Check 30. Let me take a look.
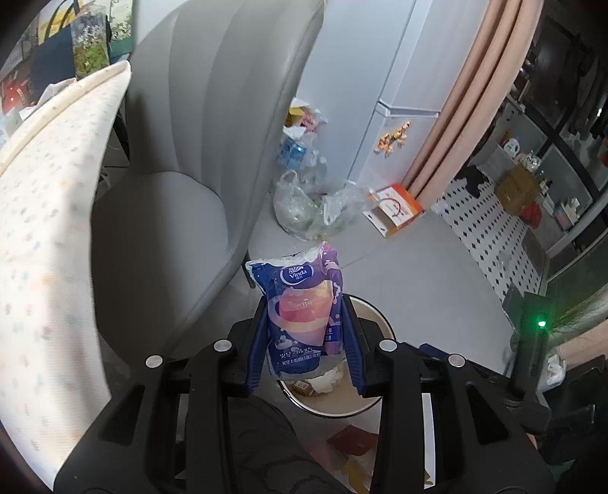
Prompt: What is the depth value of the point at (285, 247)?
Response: 96.5 centimetres

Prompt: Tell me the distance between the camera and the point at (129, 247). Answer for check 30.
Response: 38.4 centimetres

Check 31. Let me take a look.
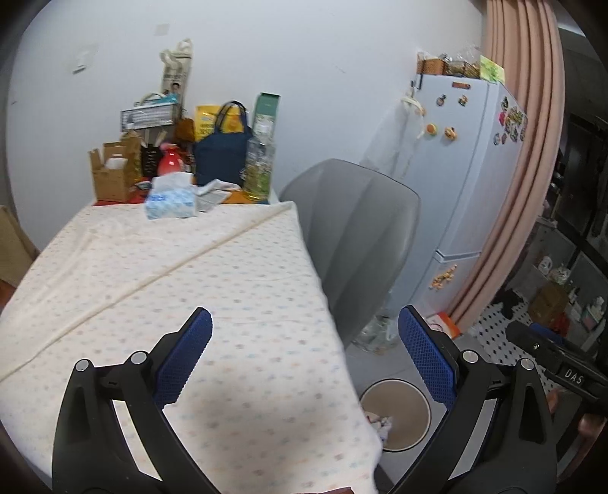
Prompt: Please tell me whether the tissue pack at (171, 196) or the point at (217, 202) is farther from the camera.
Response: The point at (217, 202)

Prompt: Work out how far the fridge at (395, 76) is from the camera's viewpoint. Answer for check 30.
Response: 55.6 centimetres

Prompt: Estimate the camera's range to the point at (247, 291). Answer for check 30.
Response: 84.0 centimetres

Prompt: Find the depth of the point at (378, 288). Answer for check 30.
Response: 93.5 centimetres

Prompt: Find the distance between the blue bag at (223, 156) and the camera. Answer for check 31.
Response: 68.0 centimetres

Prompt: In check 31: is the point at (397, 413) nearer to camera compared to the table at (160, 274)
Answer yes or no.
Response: No

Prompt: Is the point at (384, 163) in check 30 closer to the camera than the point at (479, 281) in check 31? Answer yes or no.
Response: Yes

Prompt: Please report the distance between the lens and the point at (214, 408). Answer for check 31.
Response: 20.5 centimetres

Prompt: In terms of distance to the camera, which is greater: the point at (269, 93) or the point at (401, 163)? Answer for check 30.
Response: The point at (401, 163)

